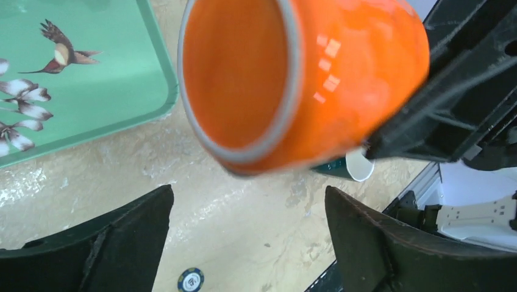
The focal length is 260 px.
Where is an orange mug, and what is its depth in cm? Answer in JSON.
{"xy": [302, 69], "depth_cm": 8.4}
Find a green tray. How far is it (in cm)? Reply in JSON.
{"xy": [101, 92], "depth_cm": 32.3}
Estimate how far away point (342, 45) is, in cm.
8.6
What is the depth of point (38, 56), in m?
0.288
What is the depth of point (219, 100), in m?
0.110
